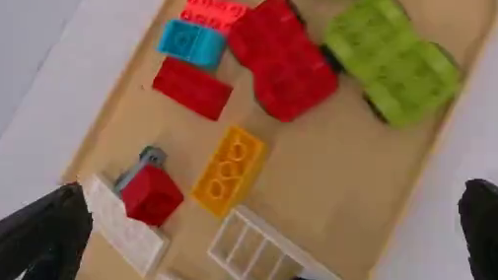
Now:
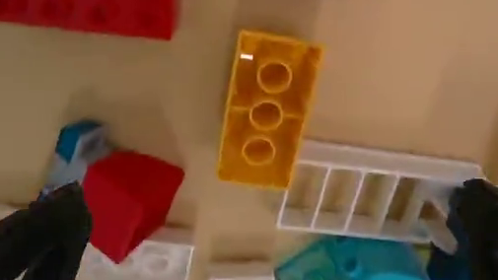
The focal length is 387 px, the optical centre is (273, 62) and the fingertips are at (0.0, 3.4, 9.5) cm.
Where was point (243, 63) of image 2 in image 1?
[227, 139]
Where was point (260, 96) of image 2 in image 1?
[227, 159]
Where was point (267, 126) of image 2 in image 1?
[224, 177]
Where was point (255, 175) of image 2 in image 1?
[209, 202]
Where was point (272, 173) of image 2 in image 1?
[216, 205]
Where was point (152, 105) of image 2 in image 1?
[188, 154]
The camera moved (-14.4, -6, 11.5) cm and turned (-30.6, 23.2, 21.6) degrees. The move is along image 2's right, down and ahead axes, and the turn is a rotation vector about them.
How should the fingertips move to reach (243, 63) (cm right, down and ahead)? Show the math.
Match in image 1: (227, 139)
Lens distortion: small
Without the rotation = (227, 139) rotated by (30.6, -23.2, -21.6) degrees = (42, -27)
Shift in x = 42 - 243 = -201 px
Pixels from centre = 42 - 273 = -231 px
Depth = (focal length * move right - pixels from centre * move ahead) / shift = (387 * (-14.4) - (-231) * 11.5) / (-201) = (-5572.8 - (-2656.5)) / (-201) = -2916.3 / (-201) = 14.5 cm
Right of the camera = (x - centre x) * depth / focal length = (243 - 273) * 14.5 / 387 = -1.1 cm
Down from the camera = (y - centre y) * depth / focal length = (63 - 62) * 14.5 / 387 = 0.0 cm
Offset = (right, down, depth) - fingertips = (-1.1, 0.0, 14.5) - (0.0, 3.4, 9.5) = (-1.1, -3.4, 5.0) cm
Between the fingers? no
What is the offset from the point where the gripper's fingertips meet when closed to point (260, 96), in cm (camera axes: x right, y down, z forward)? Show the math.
Match in image 1: (227, 159)
Lens distortion: small
Without the rotation = (227, 159) rotated by (30.6, -23.2, -21.6) degrees = (55, -6)
Shift in x = 55 - 260 = -205 px
Pixels from centre = 55 - 273 = -218 px
Depth = (focal length * move right - pixels from centre * move ahead) / shift = (387 * (-14.4) - (-218) * 11.5) / (-205) = (-5572.8 - (-2507)) / (-205) = -3065.8 / (-205) = 15.0 cm
Right of the camera = (x - centre x) * depth / focal length = (260 - 273) * 15.0 / 387 = -0.5 cm
Down from the camera = (y - centre y) * depth / focal length = (96 - 62) * 15.0 / 387 = 1.3 cm
Offset = (right, down, depth) - fingertips = (-0.5, 1.3, 15.0) - (0.0, 3.4, 9.5) = (-0.5, -2.1, 5.5) cm
Between the fingers? no
